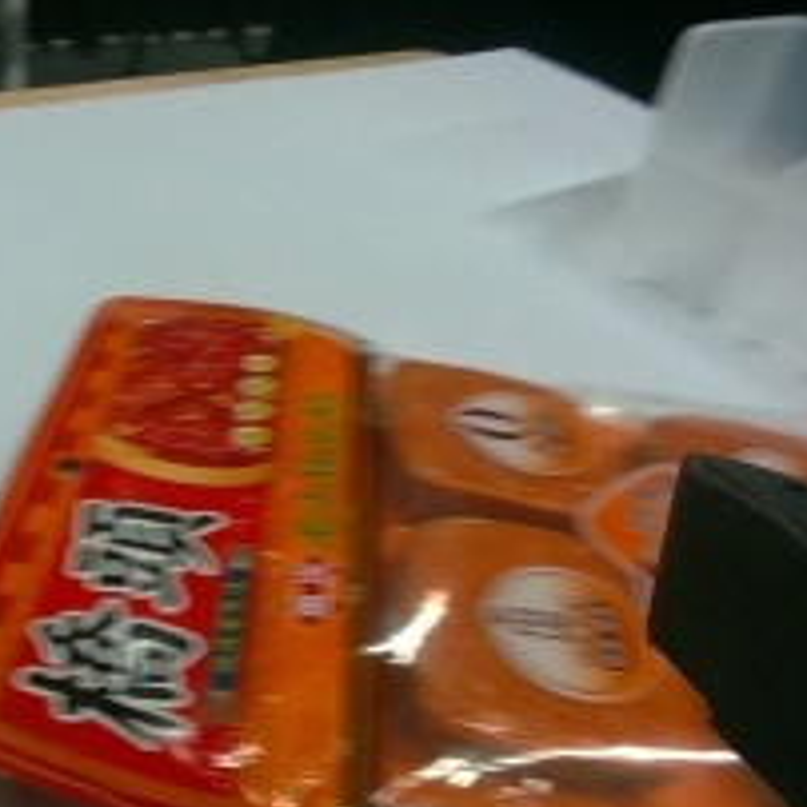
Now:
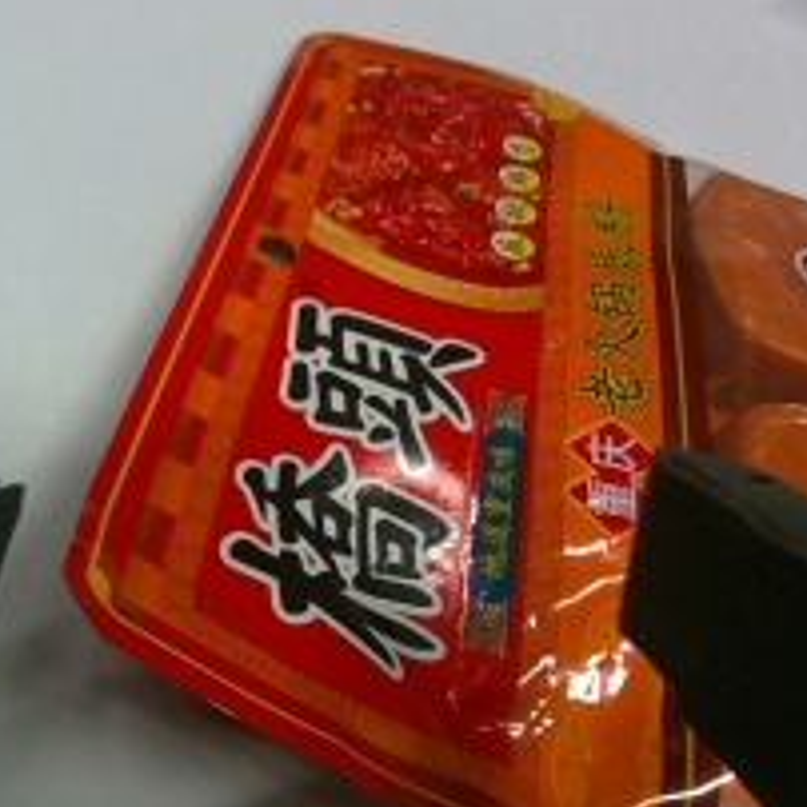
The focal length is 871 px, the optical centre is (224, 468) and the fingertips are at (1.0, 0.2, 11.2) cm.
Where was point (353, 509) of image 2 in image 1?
[123, 641]
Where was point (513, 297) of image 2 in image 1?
[250, 474]
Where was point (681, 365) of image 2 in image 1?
[367, 505]
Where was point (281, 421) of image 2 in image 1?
[68, 588]
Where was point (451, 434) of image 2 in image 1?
[200, 578]
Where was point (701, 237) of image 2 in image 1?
[386, 410]
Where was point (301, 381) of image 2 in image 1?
[90, 558]
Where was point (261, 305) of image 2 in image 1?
[58, 509]
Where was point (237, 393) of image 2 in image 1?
[36, 573]
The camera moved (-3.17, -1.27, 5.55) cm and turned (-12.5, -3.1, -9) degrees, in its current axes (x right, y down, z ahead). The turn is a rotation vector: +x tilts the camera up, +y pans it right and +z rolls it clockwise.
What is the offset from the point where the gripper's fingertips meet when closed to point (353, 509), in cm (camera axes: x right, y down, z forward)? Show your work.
Same point in image 1: (123, 641)
Lens distortion: small
Corrected for the turn = (123, 641) rotated by (12.5, 3.1, 9) degrees = (161, 435)
Disparity in x = 161 − 353 = -192 px
Pixels from centre = 161 − 224 = -63 px
Depth = (focal length × move right − pixels from centre × move ahead) / disparity = (871 × (-3.17) − (-63) × 5.55) / (-192) = (-2761.07 − (-349.65)) / (-192) = -2411.42 / (-192) = 12.6 cm
Right of the camera = (x − centre x) × depth / focal length = (353 − 224) × 12.6 / 871 = 1.9 cm
Down from the camera = (y − centre y) × depth / focal length = (509 − 468) × 12.6 / 871 = 0.6 cm
From the fingertips = (right, down, depth) − fingertips = (1.9, 0.6, 12.6) − (1.0, 0.2, 11.2) = (0.9, 0.4, 1.4) cm
Would closing now pinch that exact spot? maybe
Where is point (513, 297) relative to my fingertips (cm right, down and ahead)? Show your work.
Same point in image 1: (250, 474)
Lens distortion: small
Corrected for the turn = (250, 474) rotated by (12.5, 3.1, 9) degrees = (312, 290)
Disparity in x = 312 − 513 = -201 px
Pixels from centre = 312 − 224 = 88 px
Depth = (focal length × move right − pixels from centre × move ahead) / disparity = (871 × (-3.17) − 88 × 5.55) / (-201) = (-2761.07 − 488.4) / (-201) = -3249.47 / (-201) = 16.2 cm
Right of the camera = (x − centre x) × depth / focal length = (513 − 224) × 16.2 / 871 = 5.4 cm
Down from the camera = (y − centre y) × depth / focal length = (297 − 468) × 16.2 / 871 = -3.2 cm
From the fingertips = (right, down, depth) − fingertips = (5.4, -3.2, 16.2) − (1.0, 0.2, 11.2) = (4.4, -3.4, 5.0) cm
Would closing now pinch that exact spot? no
